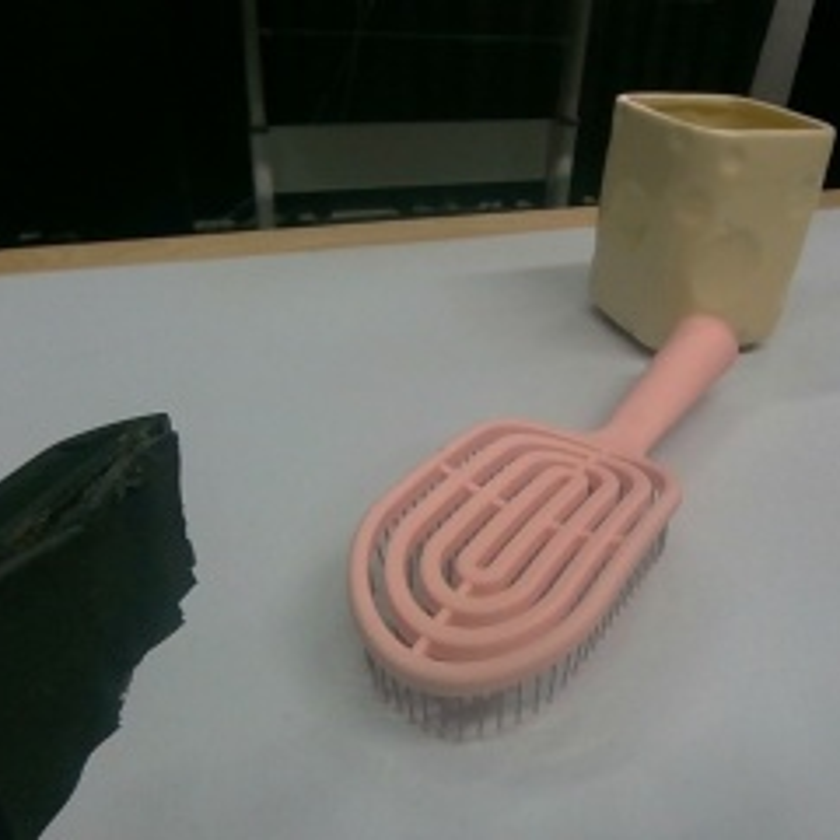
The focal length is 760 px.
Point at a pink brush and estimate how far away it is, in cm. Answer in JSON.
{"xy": [509, 540], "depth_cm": 22.0}
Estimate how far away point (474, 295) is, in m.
0.43
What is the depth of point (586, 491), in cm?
24.0
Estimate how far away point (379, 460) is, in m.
0.29
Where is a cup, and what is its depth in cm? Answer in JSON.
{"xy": [715, 162], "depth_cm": 32.3}
